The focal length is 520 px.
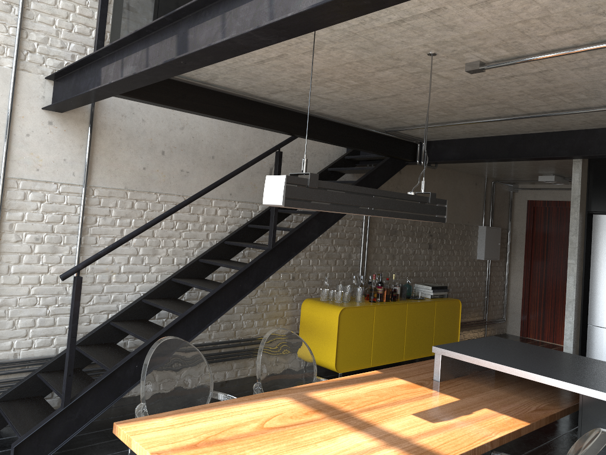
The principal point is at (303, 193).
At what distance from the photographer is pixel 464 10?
6.95ft

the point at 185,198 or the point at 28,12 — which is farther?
the point at 185,198

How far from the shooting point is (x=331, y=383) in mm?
2785

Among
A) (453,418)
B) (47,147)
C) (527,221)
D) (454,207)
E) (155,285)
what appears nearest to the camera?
(453,418)

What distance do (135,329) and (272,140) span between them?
234 centimetres

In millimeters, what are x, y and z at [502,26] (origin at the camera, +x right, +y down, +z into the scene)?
(861, -717, 2257)

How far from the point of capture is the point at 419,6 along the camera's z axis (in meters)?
2.11

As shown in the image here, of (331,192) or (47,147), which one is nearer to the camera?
(331,192)

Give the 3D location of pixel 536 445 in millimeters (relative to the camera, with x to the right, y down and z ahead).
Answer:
(1803, 1943, 4045)

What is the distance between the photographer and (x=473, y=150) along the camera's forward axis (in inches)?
191

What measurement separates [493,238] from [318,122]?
15.9ft

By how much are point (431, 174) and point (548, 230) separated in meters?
2.60

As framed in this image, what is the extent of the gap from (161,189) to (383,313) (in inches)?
104

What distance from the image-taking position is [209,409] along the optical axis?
227 cm

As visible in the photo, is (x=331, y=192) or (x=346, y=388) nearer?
(x=331, y=192)

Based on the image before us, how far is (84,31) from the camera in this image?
4105mm

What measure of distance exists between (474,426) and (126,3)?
9.53 ft

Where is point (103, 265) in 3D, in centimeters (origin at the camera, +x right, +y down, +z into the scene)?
(-161, 58, 423)

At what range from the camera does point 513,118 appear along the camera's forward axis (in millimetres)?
3838

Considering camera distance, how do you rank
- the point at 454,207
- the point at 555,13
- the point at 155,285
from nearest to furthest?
1. the point at 555,13
2. the point at 155,285
3. the point at 454,207

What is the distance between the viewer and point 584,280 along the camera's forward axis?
16.8ft

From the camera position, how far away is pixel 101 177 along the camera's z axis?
420 centimetres

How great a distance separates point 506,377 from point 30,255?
3385 millimetres
